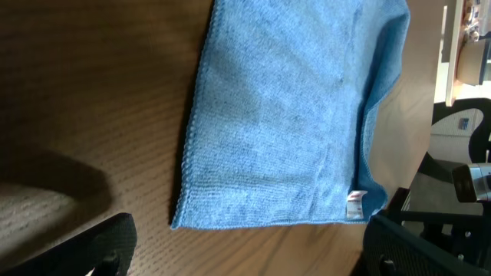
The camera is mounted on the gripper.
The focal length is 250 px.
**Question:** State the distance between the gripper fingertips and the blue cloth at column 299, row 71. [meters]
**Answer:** 0.128

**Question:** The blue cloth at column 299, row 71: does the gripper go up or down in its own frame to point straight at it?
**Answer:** up

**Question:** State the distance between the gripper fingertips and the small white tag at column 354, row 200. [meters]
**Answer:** 0.237

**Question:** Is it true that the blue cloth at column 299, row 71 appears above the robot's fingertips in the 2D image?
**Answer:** yes

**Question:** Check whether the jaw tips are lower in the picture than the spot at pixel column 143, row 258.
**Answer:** no

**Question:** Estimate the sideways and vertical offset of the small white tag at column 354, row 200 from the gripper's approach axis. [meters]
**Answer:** right 0.126; down 0.122

